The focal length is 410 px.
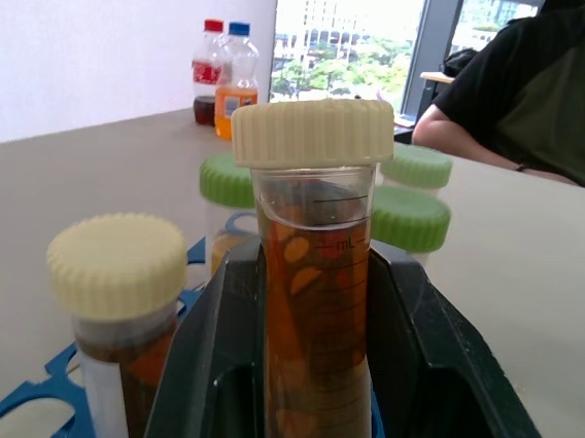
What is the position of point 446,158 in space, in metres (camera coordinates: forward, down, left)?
(0.234, -0.034, -0.087)

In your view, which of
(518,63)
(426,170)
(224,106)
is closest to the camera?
(426,170)

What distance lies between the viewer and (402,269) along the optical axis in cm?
7.9

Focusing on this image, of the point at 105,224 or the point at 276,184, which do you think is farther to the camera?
the point at 105,224

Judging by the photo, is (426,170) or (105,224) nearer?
(105,224)

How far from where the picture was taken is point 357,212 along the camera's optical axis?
8.0 centimetres

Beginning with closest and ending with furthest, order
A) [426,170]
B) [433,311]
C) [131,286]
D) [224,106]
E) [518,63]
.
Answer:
1. [433,311]
2. [131,286]
3. [426,170]
4. [224,106]
5. [518,63]

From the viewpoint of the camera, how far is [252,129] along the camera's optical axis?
7.9cm

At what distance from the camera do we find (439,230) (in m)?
0.158

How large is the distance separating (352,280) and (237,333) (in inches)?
1.09

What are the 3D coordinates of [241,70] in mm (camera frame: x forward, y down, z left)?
(615, -225, 78)

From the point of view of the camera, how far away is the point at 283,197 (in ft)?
0.261

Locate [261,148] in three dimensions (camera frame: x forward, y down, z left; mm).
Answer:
(78, -14, 6)

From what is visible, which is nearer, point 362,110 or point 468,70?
point 362,110

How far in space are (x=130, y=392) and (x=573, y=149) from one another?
0.985 m

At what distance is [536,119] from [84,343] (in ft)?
3.234

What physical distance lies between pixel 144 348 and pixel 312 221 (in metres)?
0.069

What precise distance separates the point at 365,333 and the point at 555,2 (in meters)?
1.197

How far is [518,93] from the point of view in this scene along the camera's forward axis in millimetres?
888

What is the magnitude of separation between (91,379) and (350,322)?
0.086 meters

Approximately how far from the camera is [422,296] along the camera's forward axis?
72mm

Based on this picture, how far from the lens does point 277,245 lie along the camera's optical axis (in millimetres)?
82

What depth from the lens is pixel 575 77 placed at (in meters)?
0.850
